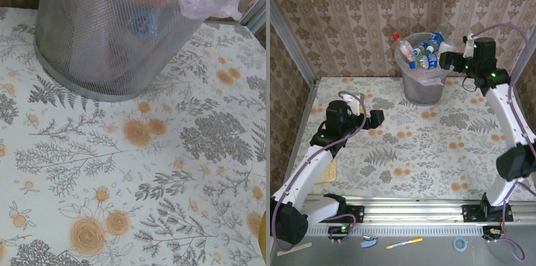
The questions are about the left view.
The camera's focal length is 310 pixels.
### how should the end effector move to reach the bin @ (96, 30), relative to itself
Roughly is fine.
0 in to the left, then 0 in up, then 12 in forward

